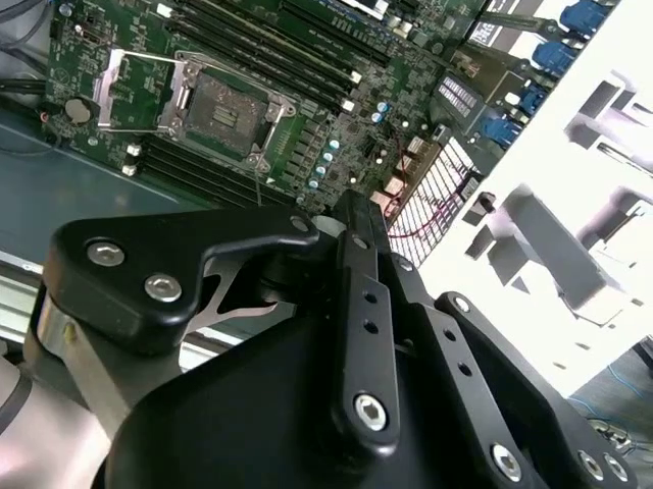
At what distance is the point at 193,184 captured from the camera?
37.1 centimetres

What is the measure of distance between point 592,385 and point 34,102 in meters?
2.092

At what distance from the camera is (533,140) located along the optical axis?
18.8 cm

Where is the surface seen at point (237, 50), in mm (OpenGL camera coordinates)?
(-67, 148, -309)

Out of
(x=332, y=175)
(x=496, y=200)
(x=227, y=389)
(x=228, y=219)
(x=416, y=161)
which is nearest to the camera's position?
(x=227, y=389)

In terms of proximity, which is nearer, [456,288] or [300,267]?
[300,267]

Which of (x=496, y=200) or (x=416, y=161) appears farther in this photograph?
(x=416, y=161)

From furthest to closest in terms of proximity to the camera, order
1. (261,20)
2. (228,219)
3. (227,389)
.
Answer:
(261,20)
(228,219)
(227,389)

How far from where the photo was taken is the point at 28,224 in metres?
0.271

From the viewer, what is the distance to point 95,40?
0.305m

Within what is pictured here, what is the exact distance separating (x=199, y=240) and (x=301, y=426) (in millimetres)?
46

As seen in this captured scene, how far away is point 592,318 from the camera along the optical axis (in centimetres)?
27.8

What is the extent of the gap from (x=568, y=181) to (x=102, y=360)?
0.409 meters

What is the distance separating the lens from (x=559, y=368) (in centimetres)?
51.2

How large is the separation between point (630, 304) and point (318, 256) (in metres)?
0.490

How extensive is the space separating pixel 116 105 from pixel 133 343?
1.085ft

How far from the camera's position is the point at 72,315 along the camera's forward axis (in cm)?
7.2

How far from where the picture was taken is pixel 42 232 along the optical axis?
0.271 metres

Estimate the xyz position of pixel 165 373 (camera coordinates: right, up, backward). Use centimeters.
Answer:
(-2.8, -2.3, -7.1)

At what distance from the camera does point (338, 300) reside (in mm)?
89

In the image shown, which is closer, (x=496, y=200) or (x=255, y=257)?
(x=255, y=257)

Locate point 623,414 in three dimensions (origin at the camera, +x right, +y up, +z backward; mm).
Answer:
(1349, -776, -1805)

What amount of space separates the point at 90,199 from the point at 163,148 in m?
0.074
